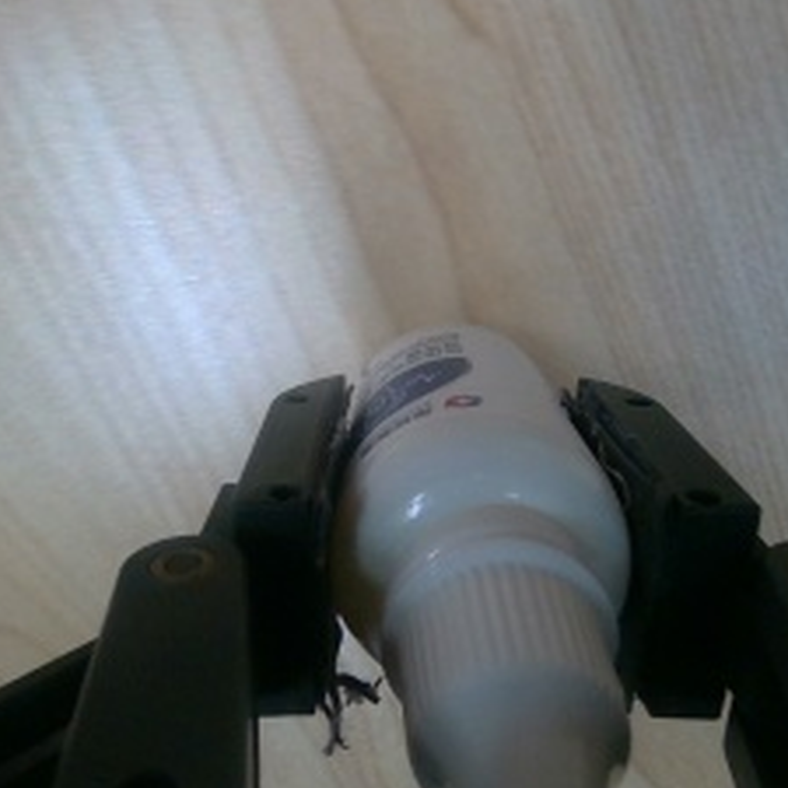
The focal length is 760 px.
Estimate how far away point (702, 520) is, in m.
0.07
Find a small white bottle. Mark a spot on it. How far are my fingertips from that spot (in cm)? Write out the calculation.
Where the fingertips would meet: at (444, 453), depth ≈ 11.2 cm
Small white bottle: at (481, 534), depth ≈ 7.0 cm
Forward = object depth − fingertip depth = 7.0 − 11.2 = -4.2 cm
Right of the fingertips ≈ 0.0 cm
Down from the fingertips ≈ 0.5 cm
Straight-line distance = √(forward² + right² + down²) = √((-4.2)² + 0.0² + 0.5²) = 4.2 cm
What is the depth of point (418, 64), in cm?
11.5
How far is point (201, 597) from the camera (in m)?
0.07
